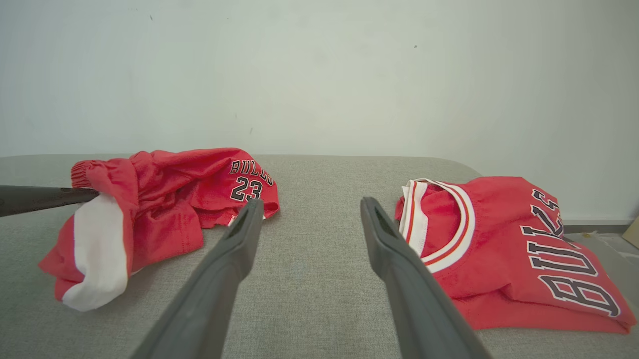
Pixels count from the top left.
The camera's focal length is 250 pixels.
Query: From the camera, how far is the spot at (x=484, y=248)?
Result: Somewhere near 22.9 cm.
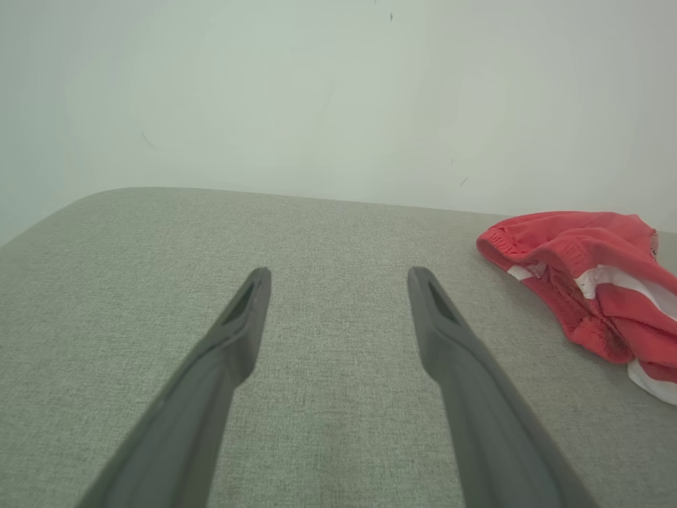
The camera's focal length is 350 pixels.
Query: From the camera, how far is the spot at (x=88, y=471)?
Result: Somewhere near 16.1 cm.
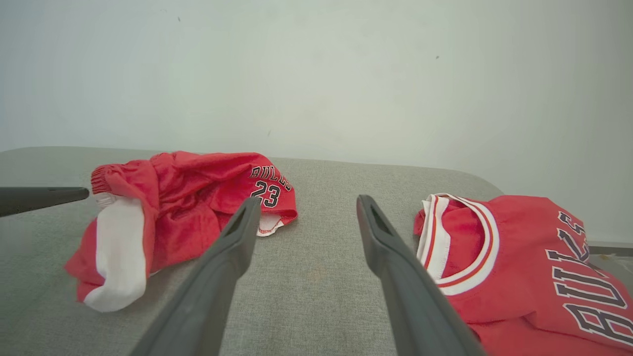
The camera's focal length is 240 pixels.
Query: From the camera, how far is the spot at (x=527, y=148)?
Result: Somewhere near 60.3 cm.
